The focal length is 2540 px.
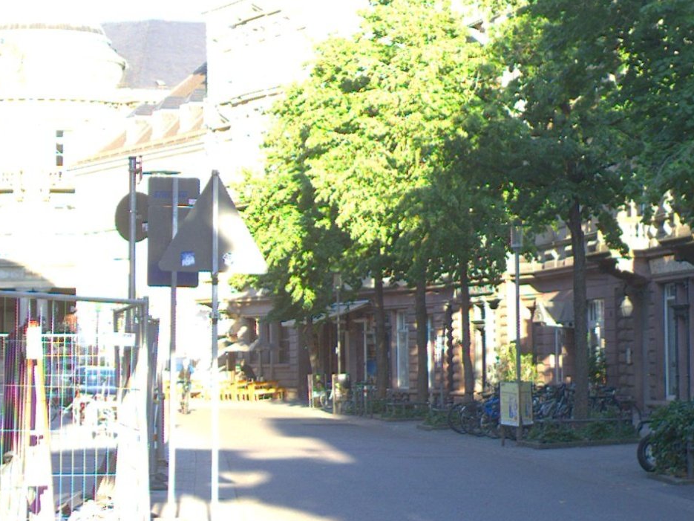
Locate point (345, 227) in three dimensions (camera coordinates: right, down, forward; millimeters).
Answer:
(-39, -993, 77582)

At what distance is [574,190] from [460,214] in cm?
1226

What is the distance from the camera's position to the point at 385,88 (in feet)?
236

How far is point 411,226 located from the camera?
6302 centimetres

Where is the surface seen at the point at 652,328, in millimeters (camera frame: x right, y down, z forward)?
(8079, 1802, 67345)

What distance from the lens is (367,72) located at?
7024cm

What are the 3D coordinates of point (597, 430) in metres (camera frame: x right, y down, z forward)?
(4.85, 3.26, 49.12)

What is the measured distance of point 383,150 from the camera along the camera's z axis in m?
63.6

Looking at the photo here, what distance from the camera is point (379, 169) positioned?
63.2 m

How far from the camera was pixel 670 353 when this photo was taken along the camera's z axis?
65.1 m

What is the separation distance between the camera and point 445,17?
207 feet

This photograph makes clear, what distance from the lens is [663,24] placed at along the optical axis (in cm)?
3811

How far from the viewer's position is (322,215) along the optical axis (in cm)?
7741
